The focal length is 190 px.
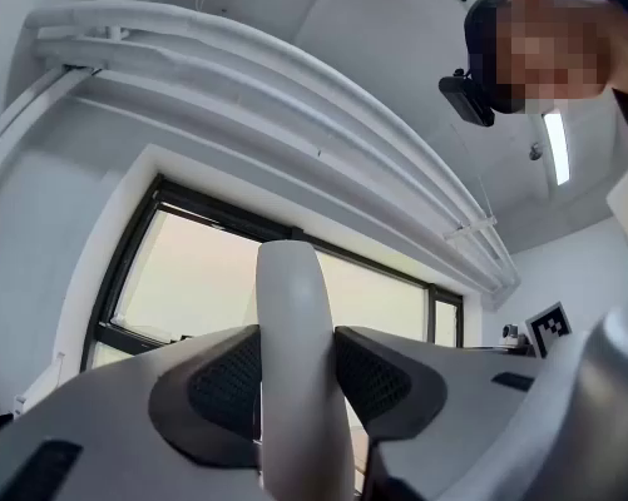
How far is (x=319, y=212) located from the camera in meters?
1.03

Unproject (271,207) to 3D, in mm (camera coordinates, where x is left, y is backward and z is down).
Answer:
(243, -1042, -247)

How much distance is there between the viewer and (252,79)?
0.57 metres

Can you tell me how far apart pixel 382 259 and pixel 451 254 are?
0.78 m

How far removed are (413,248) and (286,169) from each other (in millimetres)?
1105

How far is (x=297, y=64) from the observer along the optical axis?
1.633 feet

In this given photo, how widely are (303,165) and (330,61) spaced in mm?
828

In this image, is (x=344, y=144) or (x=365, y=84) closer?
(x=344, y=144)

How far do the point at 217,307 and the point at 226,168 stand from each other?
0.75m

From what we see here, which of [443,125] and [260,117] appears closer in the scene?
[260,117]

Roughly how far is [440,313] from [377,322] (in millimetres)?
969

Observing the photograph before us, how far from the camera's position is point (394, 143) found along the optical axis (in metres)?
0.76

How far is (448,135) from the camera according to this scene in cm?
129.5

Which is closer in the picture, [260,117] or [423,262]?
[260,117]

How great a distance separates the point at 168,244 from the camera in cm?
89.6

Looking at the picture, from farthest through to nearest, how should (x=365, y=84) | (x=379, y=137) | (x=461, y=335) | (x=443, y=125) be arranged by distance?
(x=461, y=335) > (x=443, y=125) > (x=365, y=84) > (x=379, y=137)

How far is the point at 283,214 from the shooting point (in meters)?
1.10

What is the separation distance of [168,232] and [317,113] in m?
1.01

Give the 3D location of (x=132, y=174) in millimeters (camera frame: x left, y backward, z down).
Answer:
(813, -590, -326)

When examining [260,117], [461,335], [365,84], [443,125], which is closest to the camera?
[260,117]

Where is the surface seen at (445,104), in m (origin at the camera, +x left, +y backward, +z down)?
(-1.037, -1.054, -1.084)

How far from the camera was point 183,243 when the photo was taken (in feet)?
3.08

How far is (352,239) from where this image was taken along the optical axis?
125.2 cm
